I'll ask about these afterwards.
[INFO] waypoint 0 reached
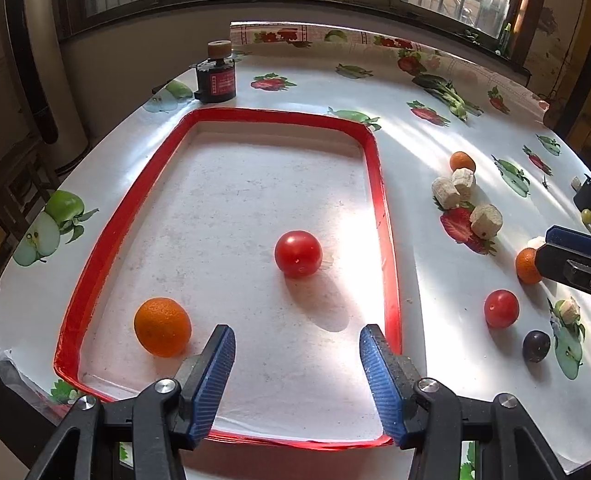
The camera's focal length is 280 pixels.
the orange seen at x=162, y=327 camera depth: 5 inches.
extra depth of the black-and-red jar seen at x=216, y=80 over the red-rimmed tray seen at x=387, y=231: 6 inches.
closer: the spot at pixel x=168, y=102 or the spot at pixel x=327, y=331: The spot at pixel x=327, y=331.
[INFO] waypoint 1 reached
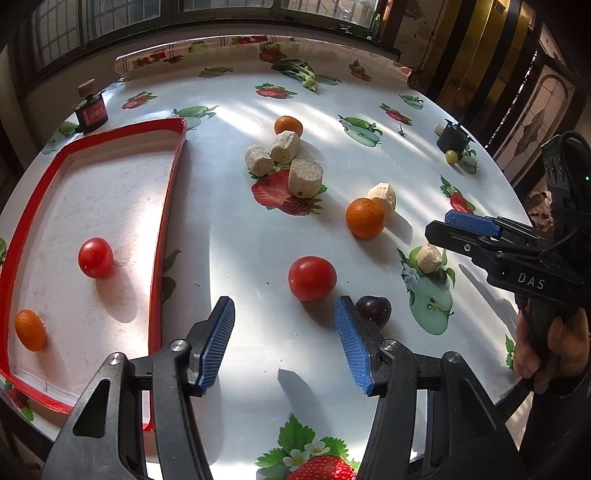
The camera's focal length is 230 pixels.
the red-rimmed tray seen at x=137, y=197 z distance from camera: 7 inches.
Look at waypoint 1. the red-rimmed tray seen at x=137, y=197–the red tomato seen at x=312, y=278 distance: 7 inches.
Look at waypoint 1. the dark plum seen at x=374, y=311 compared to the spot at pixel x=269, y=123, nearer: The dark plum seen at x=374, y=311.
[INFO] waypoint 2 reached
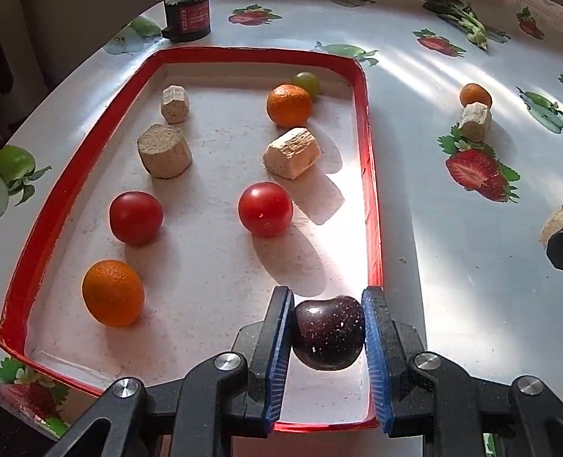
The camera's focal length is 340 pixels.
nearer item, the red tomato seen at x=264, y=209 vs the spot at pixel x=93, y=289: The spot at pixel x=93, y=289.
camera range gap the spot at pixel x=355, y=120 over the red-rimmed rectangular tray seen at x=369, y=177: 3 inches.
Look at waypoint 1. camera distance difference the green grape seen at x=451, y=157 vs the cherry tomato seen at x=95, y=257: 7 inches.
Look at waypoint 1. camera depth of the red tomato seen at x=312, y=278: 6 inches.
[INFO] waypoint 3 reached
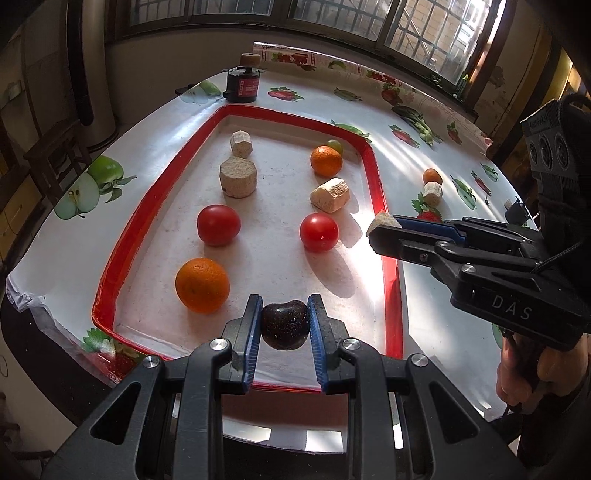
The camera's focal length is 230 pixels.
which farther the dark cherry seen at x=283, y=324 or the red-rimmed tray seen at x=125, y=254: The red-rimmed tray.
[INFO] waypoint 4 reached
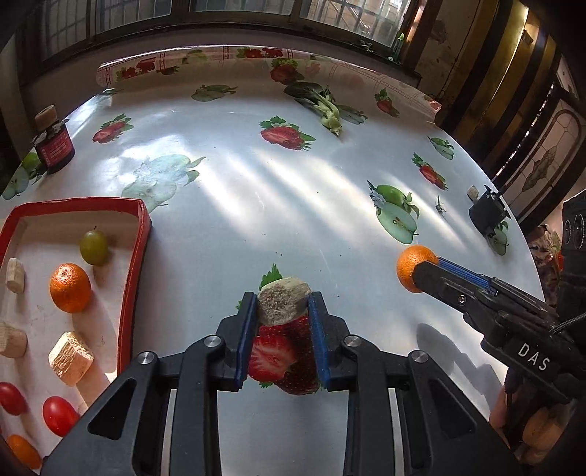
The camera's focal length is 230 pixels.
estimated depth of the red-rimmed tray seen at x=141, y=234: 5 inches.
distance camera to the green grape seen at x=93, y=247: 5 inches.
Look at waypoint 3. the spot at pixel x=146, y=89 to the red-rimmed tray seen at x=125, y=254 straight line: 74 inches.
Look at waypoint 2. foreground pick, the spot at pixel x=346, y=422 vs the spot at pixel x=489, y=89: The spot at pixel x=346, y=422.
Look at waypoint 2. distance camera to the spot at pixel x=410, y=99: 12 inches.
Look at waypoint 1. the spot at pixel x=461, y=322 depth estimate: 6 inches.
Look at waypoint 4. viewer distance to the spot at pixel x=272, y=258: 7 inches.
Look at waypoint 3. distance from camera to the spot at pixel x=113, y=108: 52 inches.
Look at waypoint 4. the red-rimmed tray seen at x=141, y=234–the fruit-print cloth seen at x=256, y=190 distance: 5 inches.
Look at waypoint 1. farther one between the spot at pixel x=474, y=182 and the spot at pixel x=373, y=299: The spot at pixel x=474, y=182.
